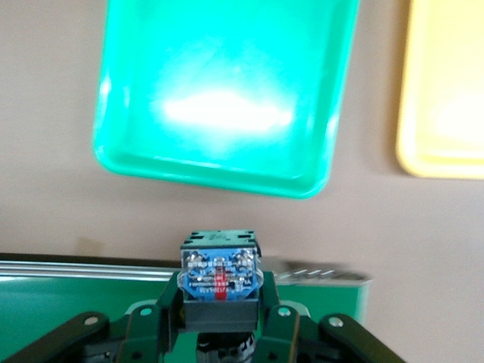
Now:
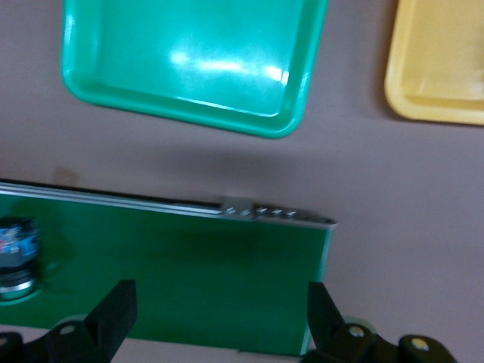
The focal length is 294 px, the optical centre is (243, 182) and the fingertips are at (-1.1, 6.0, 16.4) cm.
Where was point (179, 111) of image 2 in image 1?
[207, 178]
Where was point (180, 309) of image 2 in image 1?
out of view
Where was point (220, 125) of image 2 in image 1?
[248, 189]
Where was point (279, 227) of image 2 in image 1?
[316, 288]
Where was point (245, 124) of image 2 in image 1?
[272, 187]
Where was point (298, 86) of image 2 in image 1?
[321, 150]
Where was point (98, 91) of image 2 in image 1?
[129, 162]
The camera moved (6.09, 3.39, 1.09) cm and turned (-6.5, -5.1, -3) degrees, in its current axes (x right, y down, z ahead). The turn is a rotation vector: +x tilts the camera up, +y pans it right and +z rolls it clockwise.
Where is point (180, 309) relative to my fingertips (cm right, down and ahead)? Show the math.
In image 1: out of view, so can't triangulate
Estimated depth ≈ 30.3 cm
Right of the camera ≈ -6.6 cm
Down from the camera ≈ 13.2 cm
From the fingertips = (right, down, depth) − fingertips = (-6.6, 13.2, 30.3) − (-1.1, 6.0, 16.4) = (-5.5, 7.2, 13.9) cm
If I closed now, would that point be between the fingertips? no
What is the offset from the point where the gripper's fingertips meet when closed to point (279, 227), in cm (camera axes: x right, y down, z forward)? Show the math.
In image 1: (316, 288)
Lens distortion: small
Without the rotation = (316, 288) rotated by (6.5, 5.1, 3) degrees = (337, 258)
Shift in x = 337 − 279 = 58 px
Pixels from centre = 337 − 243 = 94 px
Depth = (focal length × move right − pixels from centre × move ahead) ÷ shift = (294 × 6.09 − 94 × 1.09) ÷ 58 = (1790.46 − 102.46) ÷ 58 = 1688 ÷ 58 = 29.1 cm
Right of the camera = (x − centre x) × depth ÷ focal length = (279 − 243) × 29.1 ÷ 294 = 3.6 cm
Down from the camera = (y − centre y) × depth ÷ focal length = (227 − 182) × 29.1 ÷ 294 = 4.5 cm
From the fingertips = (right, down, depth) − fingertips = (3.6, 4.5, 29.1) − (-1.1, 6.0, 16.4) = (4.7, -1.5, 12.7) cm
If I closed now, would that point be between the fingertips? no
